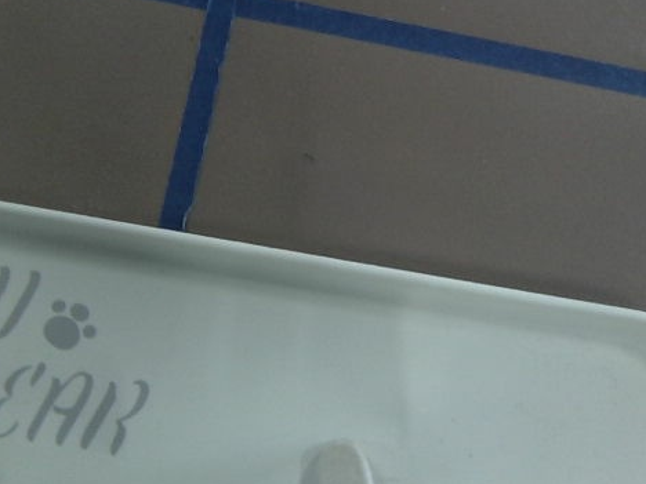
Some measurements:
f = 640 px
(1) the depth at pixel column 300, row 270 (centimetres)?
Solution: 21.1 cm
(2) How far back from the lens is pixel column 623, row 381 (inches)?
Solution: 8.5 in
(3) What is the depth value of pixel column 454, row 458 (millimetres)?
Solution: 211 mm
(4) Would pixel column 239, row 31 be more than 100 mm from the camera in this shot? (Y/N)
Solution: Y
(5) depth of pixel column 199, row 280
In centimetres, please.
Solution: 21.3 cm
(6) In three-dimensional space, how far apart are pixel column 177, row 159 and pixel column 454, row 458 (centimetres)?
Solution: 13.6 cm
